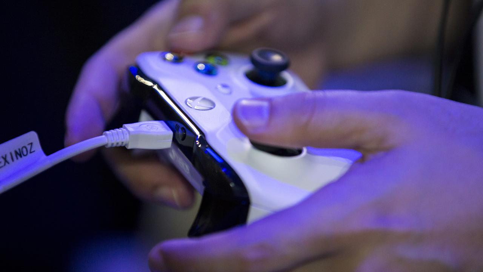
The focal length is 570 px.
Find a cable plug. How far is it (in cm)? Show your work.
Position in the image: (140, 136)
Endpoints: (103, 134), (172, 134)
Span in pixels = 172 − 103 = 69 px
Real span ≈ 3.6 cm
Depth = focal length × real span / span in pixels = 570 × 3.6 / 69 = 29.7 cm
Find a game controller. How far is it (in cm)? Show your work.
Position in the image: (222, 142)
Endpoints: (154, 51), (293, 203)
Span in pixels = √((293 − 154)² + (203 − 51)²) = 206 px
Real span ≈ 10.5 cm
Depth = focal length × real span / span in pixels = 570 × 10.5 / 206 = 29.1 cm
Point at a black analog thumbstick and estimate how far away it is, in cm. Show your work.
Position in the image: (268, 67)
Endpoints: (265, 48), (270, 86)
Span in pixels = √((270 − 265)² + (86 − 48)²) = 38 px
Real span ≈ 2.4 cm
Depth = focal length × real span / span in pixels = 570 × 2.4 / 38 = 36.0 cm
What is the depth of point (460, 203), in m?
0.262
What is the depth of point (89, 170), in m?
0.469
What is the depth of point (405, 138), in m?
0.266
